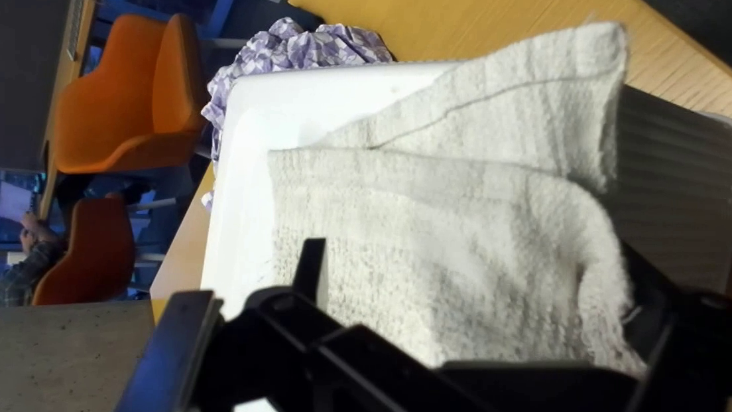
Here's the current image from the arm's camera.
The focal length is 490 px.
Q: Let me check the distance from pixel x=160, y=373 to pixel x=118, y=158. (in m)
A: 2.032 m.
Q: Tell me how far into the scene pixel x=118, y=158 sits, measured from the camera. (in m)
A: 1.894 m.
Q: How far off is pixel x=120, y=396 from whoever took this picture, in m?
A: 0.840 m.
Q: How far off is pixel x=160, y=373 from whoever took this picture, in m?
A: 0.092 m.
